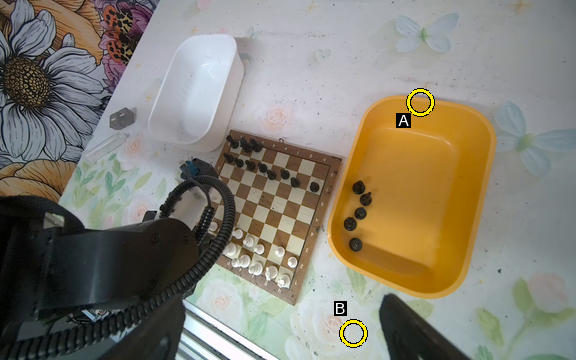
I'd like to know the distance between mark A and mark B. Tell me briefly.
Straight line: 33.1cm.
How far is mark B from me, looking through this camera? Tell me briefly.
It's about 29.9cm away.
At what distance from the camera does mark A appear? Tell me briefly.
It's about 28.8cm away.
